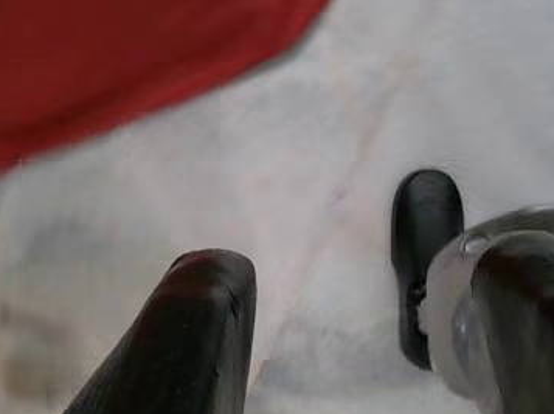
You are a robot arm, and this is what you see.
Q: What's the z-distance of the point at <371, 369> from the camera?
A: 0.640 meters
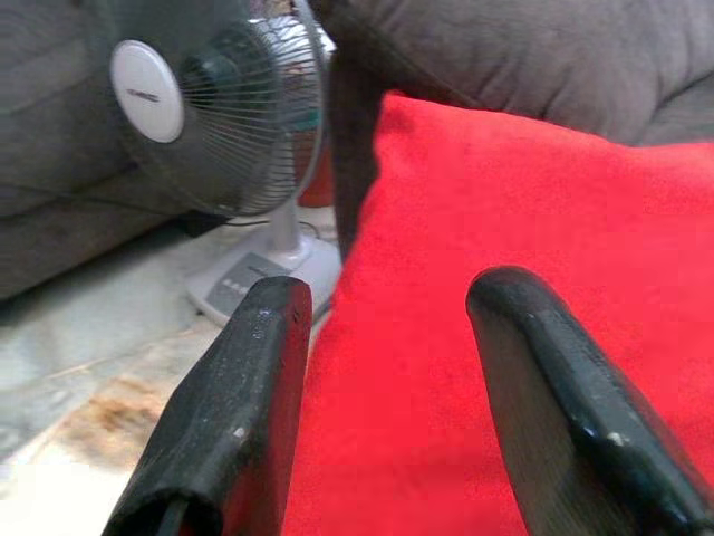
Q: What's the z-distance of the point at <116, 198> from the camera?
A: 0.753 meters
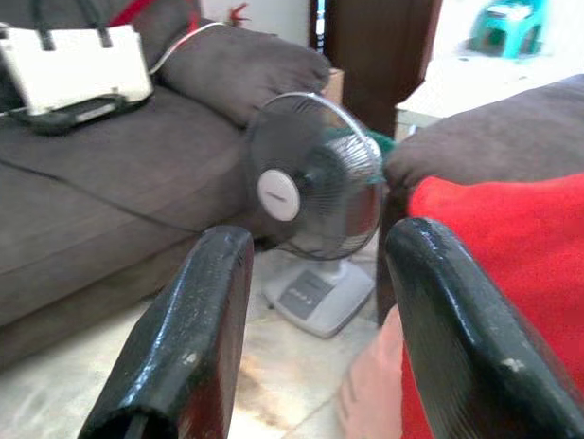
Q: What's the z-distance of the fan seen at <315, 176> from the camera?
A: 0.698 meters
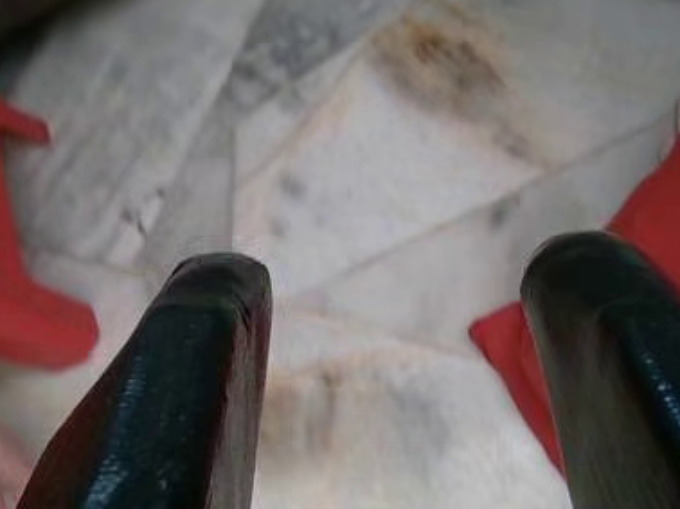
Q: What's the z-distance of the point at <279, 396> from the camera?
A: 0.725 meters
